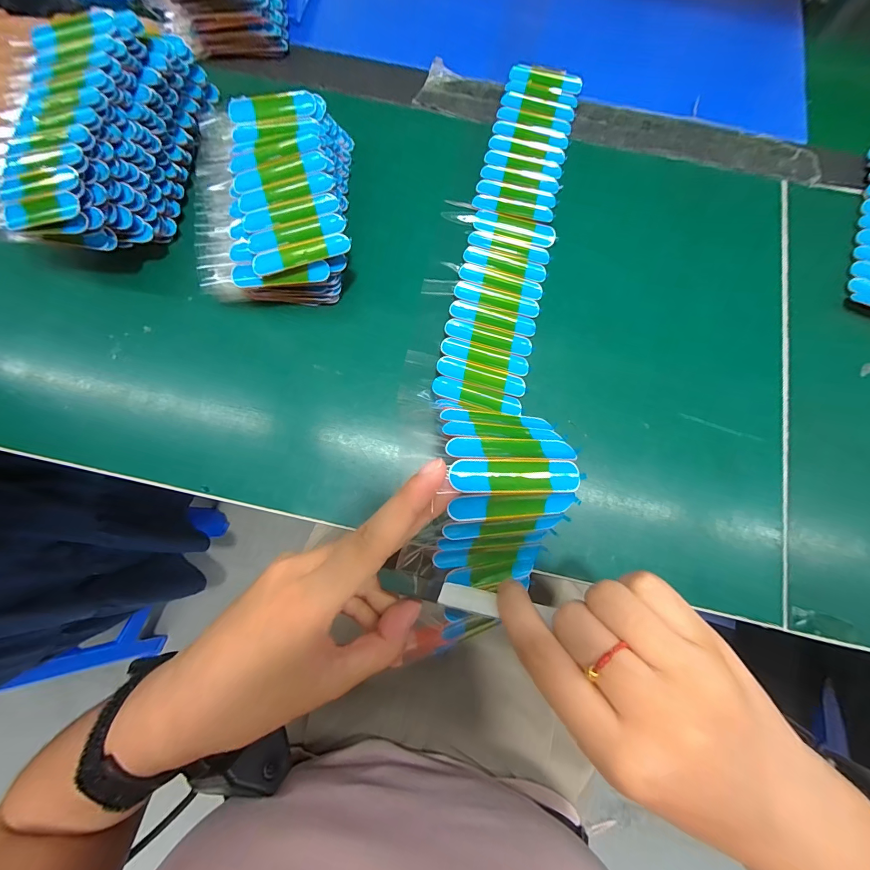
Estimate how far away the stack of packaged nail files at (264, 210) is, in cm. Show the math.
Endpoints: (274, 93), (274, 302)
Physical size ≈ 15.0 cm
Size in the image = 302 − 93 = 209 px
Focal length ≈ 380 px
Distance = focal length × physical size / size in the image = 380 × 15.0 / 209 = 27.3 cm
